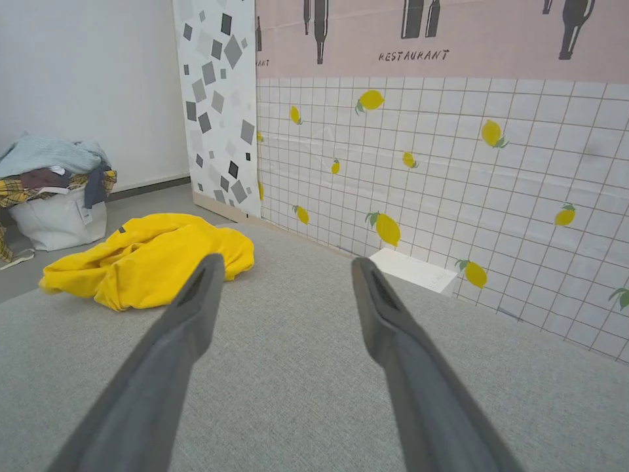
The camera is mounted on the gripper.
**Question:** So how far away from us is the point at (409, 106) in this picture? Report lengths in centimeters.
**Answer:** 83.3

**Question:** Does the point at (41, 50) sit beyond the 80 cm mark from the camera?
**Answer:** yes

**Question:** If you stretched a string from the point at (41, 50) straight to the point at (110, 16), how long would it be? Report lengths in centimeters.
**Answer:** 35.2

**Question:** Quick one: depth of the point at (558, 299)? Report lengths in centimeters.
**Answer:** 76.6

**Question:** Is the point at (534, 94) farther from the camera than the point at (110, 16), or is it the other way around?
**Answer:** point at (110, 16)

